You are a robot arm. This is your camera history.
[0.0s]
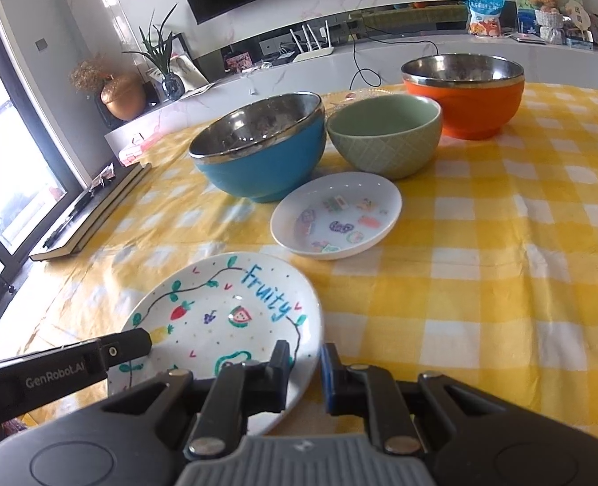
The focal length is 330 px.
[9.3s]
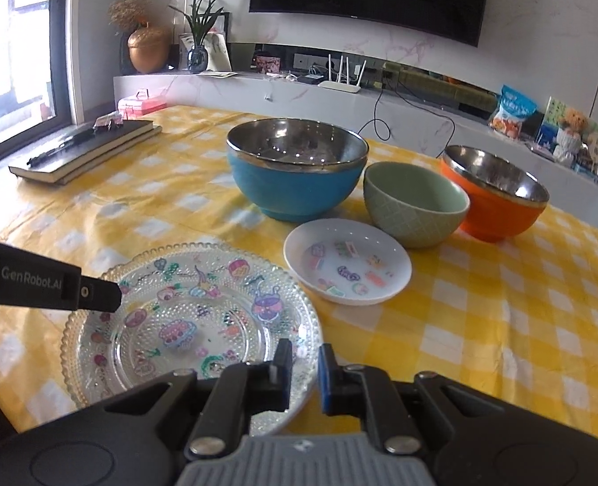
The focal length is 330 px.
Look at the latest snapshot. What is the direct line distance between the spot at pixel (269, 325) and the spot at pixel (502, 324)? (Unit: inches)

7.0 inches

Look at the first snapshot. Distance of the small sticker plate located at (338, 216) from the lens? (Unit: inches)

9.3 inches

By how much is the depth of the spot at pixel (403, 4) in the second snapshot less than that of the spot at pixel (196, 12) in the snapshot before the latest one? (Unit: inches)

9.2 inches

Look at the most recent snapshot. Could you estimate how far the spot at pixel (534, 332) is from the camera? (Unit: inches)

8.4 inches

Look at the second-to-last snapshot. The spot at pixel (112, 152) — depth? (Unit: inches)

88.4 inches

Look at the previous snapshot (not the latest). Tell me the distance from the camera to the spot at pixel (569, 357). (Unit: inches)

4.3 inches

